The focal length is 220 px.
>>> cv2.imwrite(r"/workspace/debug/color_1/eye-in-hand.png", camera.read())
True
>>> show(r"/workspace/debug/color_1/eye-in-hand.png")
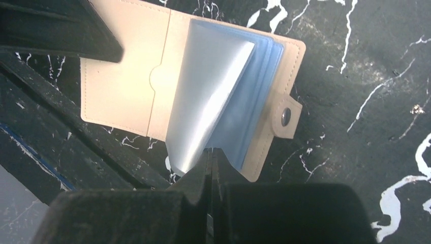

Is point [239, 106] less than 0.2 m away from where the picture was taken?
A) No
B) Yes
B
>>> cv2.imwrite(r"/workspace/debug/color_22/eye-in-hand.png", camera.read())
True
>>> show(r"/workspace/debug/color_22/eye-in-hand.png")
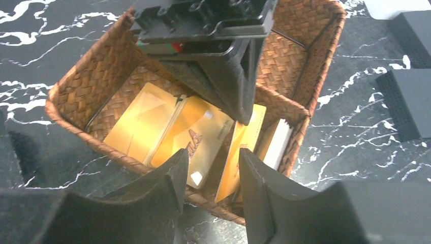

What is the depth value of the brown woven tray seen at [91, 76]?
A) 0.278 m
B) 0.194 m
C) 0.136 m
B
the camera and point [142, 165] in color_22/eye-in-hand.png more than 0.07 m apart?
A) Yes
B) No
A
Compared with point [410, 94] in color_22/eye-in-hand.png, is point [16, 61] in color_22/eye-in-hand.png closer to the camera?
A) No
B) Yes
B
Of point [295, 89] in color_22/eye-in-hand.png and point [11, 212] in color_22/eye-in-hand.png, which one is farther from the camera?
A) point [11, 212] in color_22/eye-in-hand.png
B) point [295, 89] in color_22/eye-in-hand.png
B
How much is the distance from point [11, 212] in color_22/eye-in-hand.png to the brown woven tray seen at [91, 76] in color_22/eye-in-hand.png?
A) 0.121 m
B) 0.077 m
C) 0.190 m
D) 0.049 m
C
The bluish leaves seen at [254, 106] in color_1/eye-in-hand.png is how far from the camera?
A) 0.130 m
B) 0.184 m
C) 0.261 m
A
